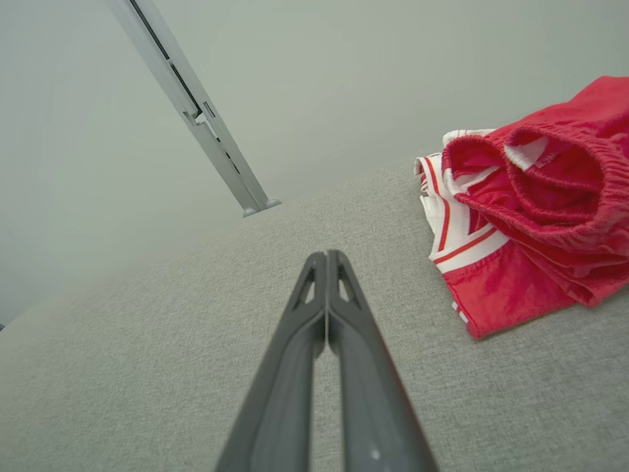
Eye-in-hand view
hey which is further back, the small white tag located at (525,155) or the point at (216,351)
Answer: The point at (216,351).
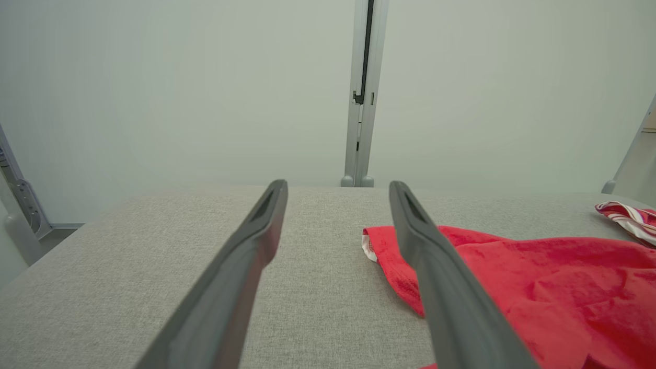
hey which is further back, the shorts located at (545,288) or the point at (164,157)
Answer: The point at (164,157).
